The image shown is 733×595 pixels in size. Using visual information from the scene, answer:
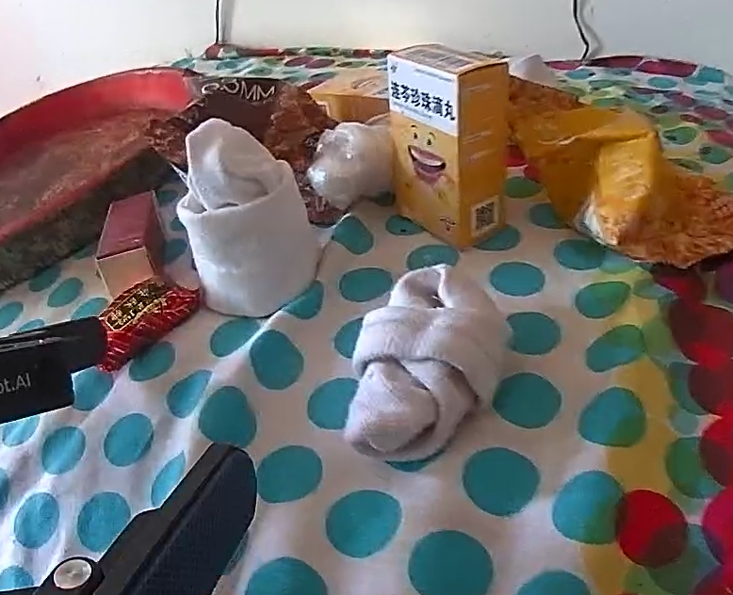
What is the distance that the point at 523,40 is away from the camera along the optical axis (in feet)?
1.553

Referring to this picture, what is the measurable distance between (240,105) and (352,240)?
0.096m

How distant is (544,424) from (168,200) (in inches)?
11.16

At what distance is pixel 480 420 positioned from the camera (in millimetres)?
192

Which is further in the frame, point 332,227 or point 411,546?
point 332,227

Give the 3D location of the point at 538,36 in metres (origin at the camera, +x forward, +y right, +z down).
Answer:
(0.464, 0.145, -0.235)

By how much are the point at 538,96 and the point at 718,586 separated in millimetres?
233

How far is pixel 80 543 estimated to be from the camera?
0.179 metres

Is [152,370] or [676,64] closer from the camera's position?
[152,370]

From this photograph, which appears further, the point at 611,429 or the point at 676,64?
the point at 676,64

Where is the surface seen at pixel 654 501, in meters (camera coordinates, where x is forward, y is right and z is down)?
(0.153, 0.084, 0.064)

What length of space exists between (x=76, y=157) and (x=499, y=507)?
46.6 cm

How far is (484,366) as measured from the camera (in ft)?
0.597

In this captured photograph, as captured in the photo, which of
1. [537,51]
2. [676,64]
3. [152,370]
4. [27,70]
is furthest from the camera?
[27,70]

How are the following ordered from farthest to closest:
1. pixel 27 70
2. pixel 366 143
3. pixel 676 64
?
pixel 27 70 > pixel 676 64 > pixel 366 143

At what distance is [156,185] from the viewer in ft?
1.233

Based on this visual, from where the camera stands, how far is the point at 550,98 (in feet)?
0.892

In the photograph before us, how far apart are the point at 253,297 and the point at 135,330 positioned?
5.7cm

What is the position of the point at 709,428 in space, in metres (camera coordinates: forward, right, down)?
(0.168, 0.114, 0.047)

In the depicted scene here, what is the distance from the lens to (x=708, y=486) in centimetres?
15.3

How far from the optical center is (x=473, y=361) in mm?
179

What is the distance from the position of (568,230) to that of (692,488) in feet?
0.491

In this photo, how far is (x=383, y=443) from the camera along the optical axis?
0.173 meters
